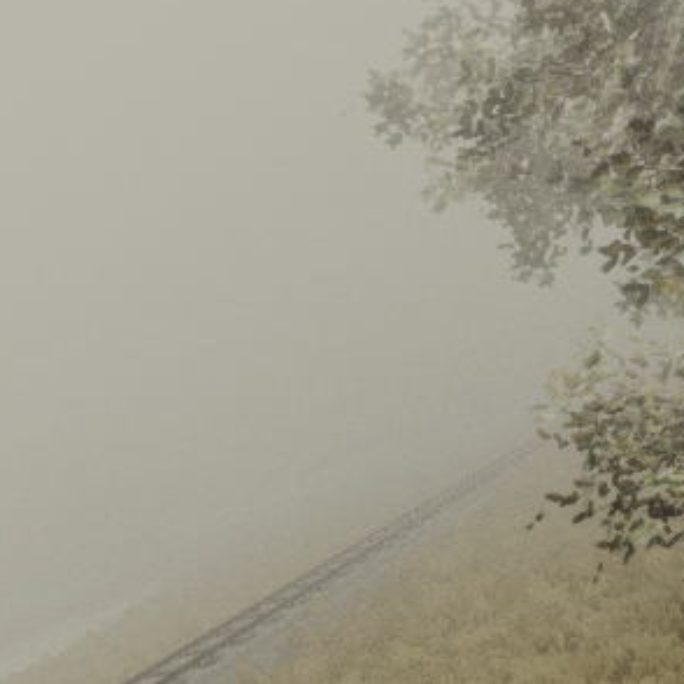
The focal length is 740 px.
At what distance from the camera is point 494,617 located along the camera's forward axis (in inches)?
499

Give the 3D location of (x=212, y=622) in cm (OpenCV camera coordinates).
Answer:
(-405, 880, 2179)

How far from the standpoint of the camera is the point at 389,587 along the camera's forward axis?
16.8 m

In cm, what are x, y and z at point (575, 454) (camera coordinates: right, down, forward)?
(888, 471, 3038)

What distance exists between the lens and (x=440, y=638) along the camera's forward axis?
1224cm

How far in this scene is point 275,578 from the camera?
27361 millimetres

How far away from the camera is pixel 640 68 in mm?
7574

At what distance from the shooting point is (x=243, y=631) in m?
16.5

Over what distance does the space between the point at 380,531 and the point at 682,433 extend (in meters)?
18.7

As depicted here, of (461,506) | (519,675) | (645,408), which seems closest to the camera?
(645,408)

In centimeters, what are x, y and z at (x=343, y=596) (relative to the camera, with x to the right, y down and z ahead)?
(-3, 642, 1794)

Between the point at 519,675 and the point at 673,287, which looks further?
the point at 519,675

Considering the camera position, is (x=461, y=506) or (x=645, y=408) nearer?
(x=645, y=408)

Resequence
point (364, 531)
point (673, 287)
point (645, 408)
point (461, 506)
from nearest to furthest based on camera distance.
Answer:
point (673, 287)
point (645, 408)
point (461, 506)
point (364, 531)

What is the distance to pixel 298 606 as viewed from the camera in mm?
17911

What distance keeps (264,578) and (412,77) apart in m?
19.8

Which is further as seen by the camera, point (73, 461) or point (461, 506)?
point (73, 461)

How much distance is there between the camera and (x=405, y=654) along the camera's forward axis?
37.0 ft
